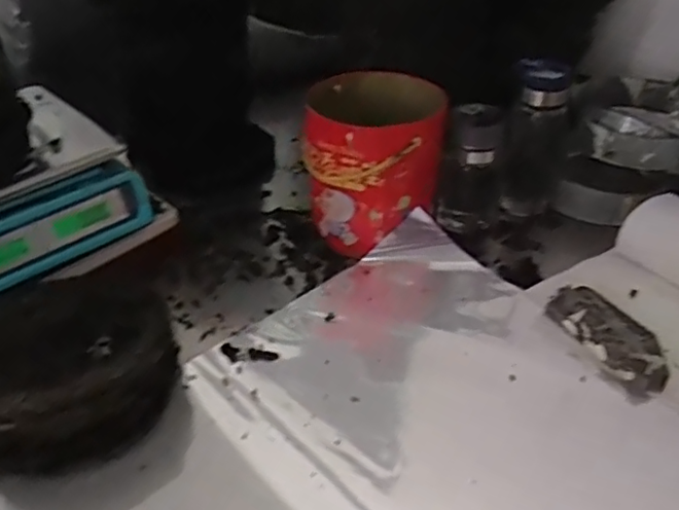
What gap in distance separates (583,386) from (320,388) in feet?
0.900

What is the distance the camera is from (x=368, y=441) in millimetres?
637

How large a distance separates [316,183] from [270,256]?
118 mm

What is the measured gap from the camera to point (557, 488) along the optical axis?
624 millimetres

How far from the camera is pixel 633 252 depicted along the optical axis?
2.688ft

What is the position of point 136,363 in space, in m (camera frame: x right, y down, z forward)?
(-0.182, 0.097, 0.577)

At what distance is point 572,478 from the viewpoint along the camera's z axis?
62.9 cm

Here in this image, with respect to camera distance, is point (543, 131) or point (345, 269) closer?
point (345, 269)

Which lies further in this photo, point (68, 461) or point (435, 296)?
point (435, 296)

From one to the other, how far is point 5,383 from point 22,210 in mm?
192

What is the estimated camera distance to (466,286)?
2.622ft

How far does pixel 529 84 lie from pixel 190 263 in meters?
0.528

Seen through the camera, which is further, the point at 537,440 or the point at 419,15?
the point at 419,15

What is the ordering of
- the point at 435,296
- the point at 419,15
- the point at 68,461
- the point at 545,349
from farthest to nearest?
the point at 419,15, the point at 435,296, the point at 545,349, the point at 68,461

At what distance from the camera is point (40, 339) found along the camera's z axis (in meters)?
0.562

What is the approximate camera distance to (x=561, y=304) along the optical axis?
74.3 cm

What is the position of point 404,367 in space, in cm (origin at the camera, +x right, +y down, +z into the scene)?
(6.9, 12.0, 68.4)

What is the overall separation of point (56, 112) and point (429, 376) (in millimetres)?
550

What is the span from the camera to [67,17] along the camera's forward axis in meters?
1.386

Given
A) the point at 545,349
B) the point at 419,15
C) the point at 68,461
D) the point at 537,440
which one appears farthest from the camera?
the point at 419,15

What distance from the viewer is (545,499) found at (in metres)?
0.619

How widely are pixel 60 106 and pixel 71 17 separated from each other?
2.235 feet

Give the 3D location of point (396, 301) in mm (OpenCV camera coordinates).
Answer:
(70, 58, 793)
